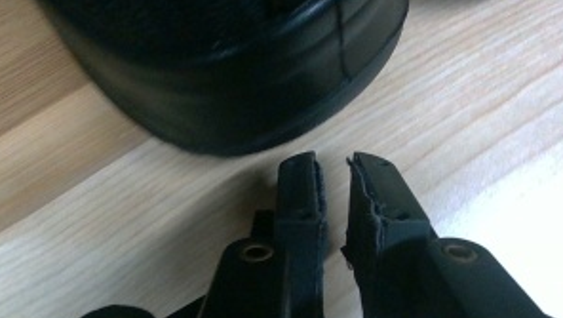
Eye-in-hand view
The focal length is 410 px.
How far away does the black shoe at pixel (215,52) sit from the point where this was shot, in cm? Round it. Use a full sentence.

In this image, the depth of the black shoe at pixel (215,52) is roughly 7 cm.

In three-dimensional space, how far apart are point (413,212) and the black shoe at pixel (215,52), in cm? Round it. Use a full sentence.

The real-world distance between point (413,212) and the black shoe at pixel (215,52) is approximately 5 cm.

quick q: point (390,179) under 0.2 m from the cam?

Yes

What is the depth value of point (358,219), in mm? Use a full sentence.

The estimated depth of point (358,219) from the camera is 84 mm.

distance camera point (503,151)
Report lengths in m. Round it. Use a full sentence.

The z-distance from the camera to point (503,151) is 0.12 m.

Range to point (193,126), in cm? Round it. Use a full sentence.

The z-distance from the camera to point (193,126) is 10 cm.

